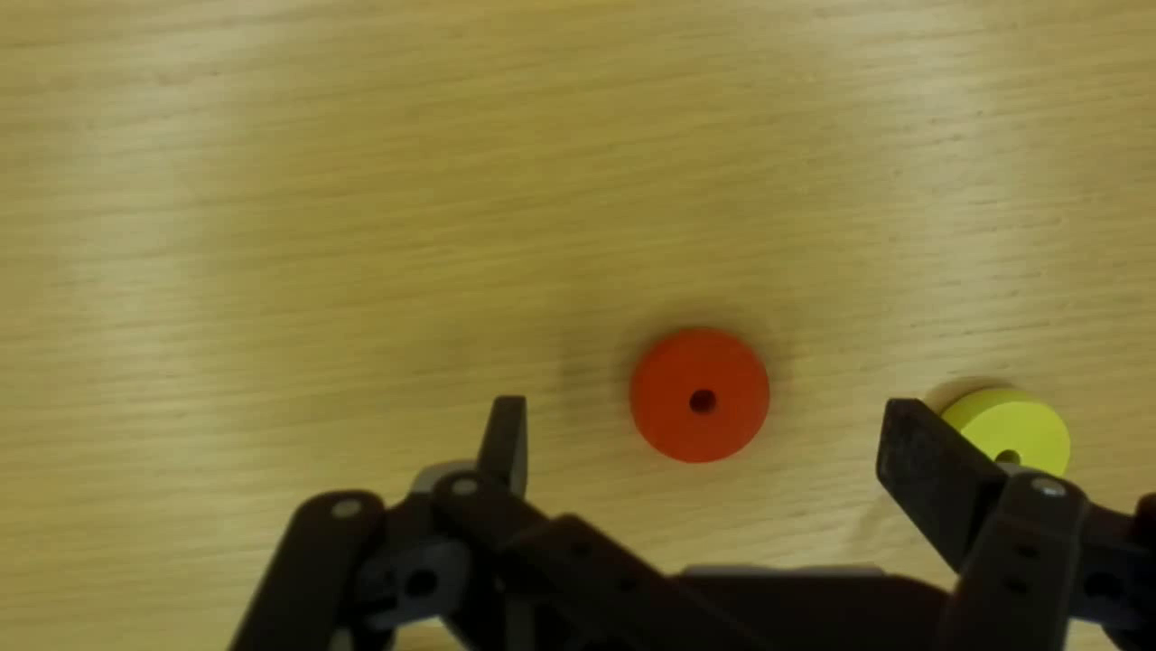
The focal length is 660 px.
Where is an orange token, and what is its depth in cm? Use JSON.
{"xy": [700, 387], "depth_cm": 17.2}
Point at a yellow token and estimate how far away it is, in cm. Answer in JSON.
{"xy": [1001, 419], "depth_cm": 18.1}
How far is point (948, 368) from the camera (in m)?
0.185
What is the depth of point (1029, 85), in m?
0.164
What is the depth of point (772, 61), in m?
0.159
